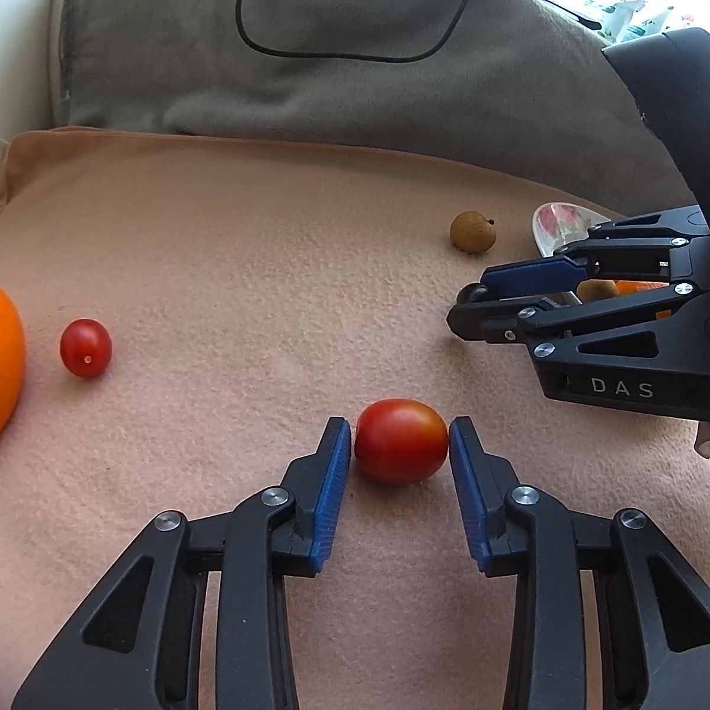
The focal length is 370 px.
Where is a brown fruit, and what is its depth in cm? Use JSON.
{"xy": [471, 232], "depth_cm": 22.0}
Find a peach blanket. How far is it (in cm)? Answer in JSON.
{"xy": [229, 271], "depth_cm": 16.9}
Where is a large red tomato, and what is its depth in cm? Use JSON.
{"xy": [400, 441], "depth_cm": 11.1}
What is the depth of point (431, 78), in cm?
22.1
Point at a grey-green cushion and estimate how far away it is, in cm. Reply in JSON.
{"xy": [319, 88], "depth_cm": 22.1}
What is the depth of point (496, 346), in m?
0.185
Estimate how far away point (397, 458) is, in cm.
11.0
